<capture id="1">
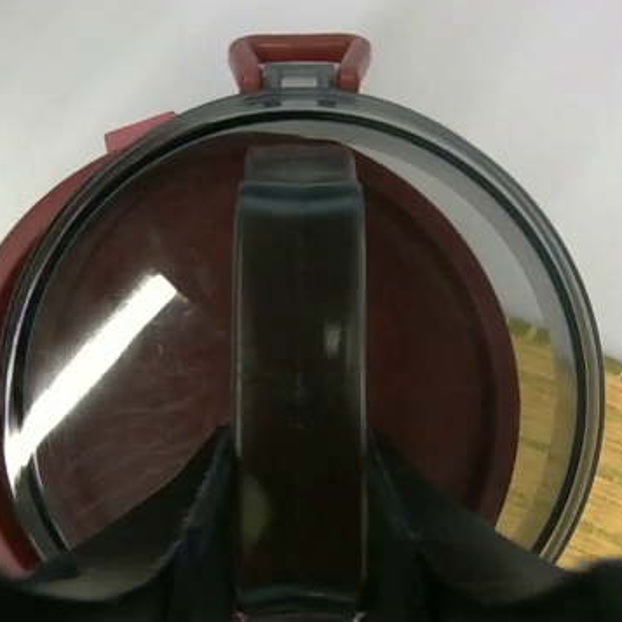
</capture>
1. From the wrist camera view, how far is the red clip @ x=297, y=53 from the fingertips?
The gap is 4.1 inches.
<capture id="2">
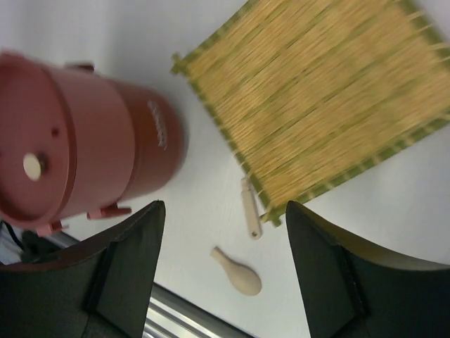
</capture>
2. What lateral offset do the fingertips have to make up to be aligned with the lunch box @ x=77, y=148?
4.5 inches to the left, approximately.
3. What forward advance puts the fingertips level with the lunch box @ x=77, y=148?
About 2.8 inches, forward only.
